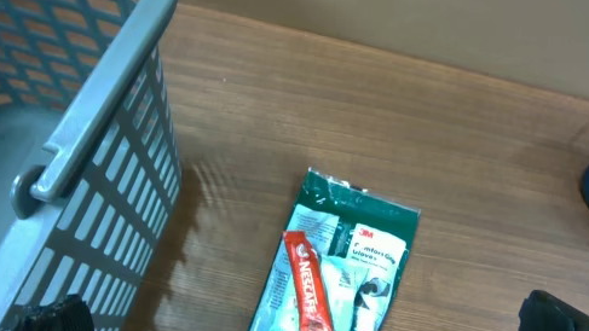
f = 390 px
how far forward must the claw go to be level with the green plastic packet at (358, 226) 29.5 centimeters from the fingertips.
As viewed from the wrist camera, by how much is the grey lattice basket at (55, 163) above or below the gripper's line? Go 1.1 centimeters up.
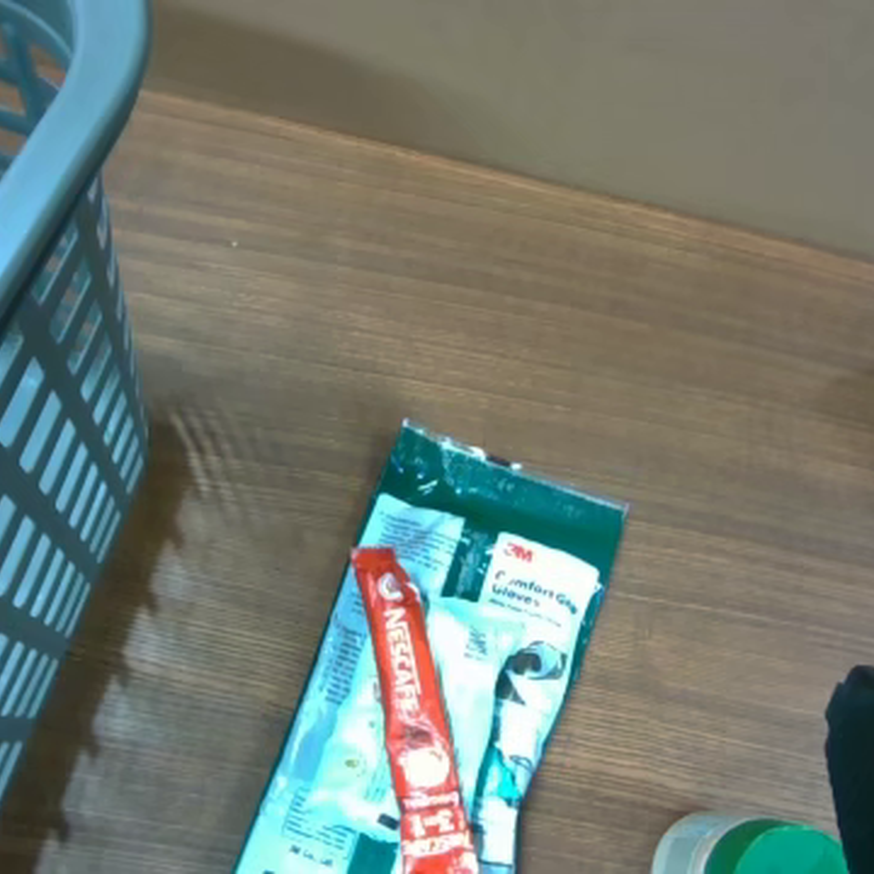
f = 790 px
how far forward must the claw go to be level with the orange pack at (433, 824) 16.5 centimeters from the fingertips.
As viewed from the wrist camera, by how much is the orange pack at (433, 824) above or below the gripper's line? Go 23.3 centimeters down.
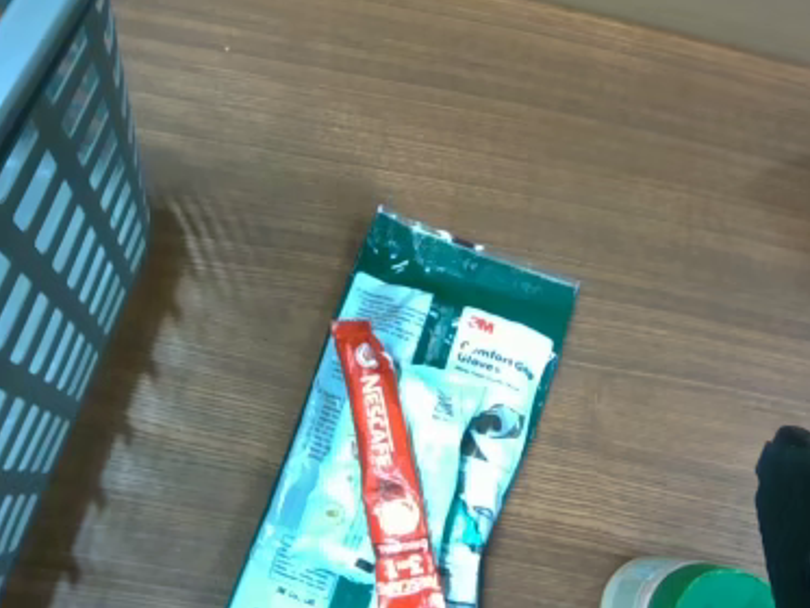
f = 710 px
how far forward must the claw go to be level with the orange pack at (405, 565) 16.6 centimeters from the fingertips.
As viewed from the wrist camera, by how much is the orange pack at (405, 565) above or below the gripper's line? Go 23.2 centimeters down.
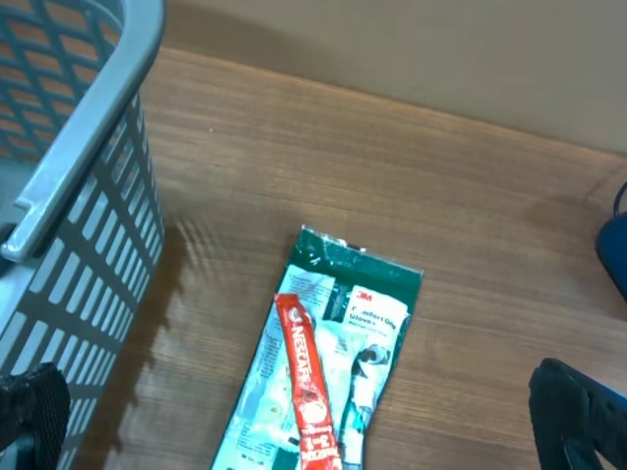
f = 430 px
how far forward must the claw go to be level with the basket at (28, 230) 6.3 centimeters from the fingertips.
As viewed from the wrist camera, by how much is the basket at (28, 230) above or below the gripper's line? Go 0.9 centimeters up.
